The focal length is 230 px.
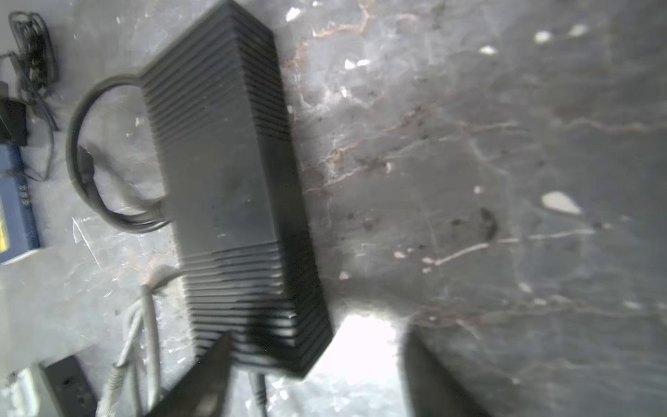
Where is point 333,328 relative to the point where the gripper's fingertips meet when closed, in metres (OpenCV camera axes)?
(0.007, 0.003, 0.016)

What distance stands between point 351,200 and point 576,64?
0.077 metres

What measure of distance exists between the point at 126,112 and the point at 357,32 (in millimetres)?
180

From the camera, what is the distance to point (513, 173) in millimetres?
75

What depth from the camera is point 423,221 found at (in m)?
0.089

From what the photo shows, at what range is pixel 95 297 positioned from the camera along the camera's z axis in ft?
0.771

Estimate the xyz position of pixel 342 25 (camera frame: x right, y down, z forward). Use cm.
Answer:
(0.9, -7.0, 9.6)

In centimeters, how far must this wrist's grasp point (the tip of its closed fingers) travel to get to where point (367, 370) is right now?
3.0

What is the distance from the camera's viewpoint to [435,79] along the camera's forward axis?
0.271ft

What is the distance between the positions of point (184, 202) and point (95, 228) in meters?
0.182

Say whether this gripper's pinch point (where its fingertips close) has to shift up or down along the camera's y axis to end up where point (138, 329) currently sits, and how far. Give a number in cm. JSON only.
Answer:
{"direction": "down", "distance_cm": 4.5}

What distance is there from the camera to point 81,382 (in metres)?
0.265

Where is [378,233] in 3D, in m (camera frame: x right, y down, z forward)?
(0.024, 0.010, 0.097)

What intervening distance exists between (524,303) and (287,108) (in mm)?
116

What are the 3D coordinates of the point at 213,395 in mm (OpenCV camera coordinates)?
(-35, 58, 77)

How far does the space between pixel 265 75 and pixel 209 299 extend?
9.8cm

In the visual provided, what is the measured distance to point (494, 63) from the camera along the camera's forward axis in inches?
2.94

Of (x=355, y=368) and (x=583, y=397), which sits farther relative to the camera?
(x=355, y=368)

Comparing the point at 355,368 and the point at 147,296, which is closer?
the point at 355,368

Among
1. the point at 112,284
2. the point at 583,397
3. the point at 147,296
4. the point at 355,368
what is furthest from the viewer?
the point at 112,284

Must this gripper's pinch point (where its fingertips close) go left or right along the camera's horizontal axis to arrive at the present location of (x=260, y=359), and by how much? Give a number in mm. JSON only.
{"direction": "left", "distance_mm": 24}

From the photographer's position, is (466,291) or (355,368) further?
(355,368)

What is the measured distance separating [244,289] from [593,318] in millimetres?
118

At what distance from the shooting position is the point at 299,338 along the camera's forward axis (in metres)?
0.091

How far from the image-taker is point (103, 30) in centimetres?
17.9

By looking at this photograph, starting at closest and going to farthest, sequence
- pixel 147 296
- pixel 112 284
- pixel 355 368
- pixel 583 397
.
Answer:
pixel 583 397 < pixel 355 368 < pixel 147 296 < pixel 112 284

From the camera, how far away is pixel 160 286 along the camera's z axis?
0.577ft
